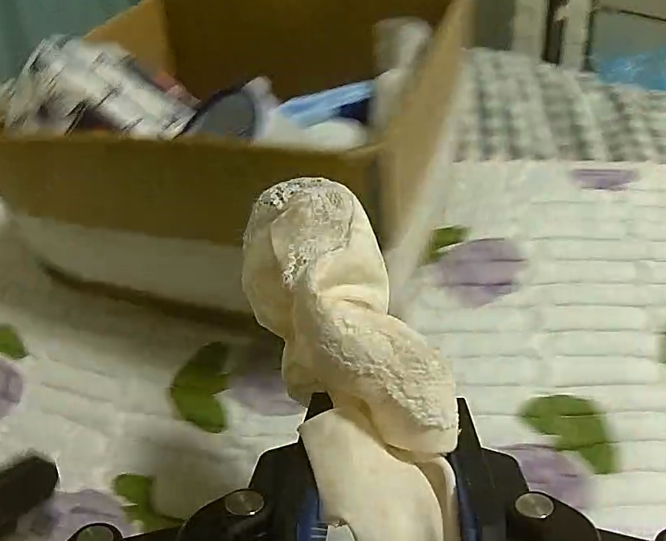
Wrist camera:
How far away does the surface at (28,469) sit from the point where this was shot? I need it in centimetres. 11.8 centimetres
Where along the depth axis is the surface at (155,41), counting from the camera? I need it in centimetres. 30.9 centimetres
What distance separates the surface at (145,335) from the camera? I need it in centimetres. 23.7 centimetres
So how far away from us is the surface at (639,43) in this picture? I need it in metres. 1.316 metres
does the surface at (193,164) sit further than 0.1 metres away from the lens yes
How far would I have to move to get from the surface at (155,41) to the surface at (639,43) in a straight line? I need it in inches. 64.8 inches
